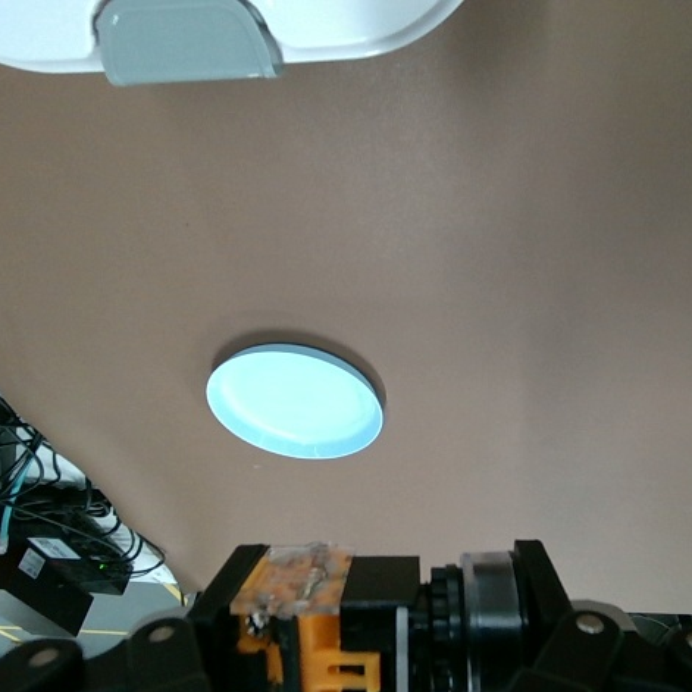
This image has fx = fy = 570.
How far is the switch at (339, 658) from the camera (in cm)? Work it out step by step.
Actual size ≈ 1.6 cm
Edges: (300, 660), (379, 657)
Apparent size = √((379 − 300)² + (660 − 657)²) = 79 px
Distance from the camera = focal length × actual size / apparent size = 570 × 1.6 / 79 = 11.5 cm
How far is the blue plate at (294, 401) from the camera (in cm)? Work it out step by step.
Actual size ≈ 18.5 cm
Edges: (208, 384), (382, 418)
Apparent size = √((382 − 208)² + (418 − 384)²) = 177 px
Distance from the camera = focal length × actual size / apparent size = 570 × 18.5 / 177 = 59.6 cm
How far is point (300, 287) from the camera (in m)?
0.496
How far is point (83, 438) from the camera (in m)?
0.709
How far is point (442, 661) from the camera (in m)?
0.119
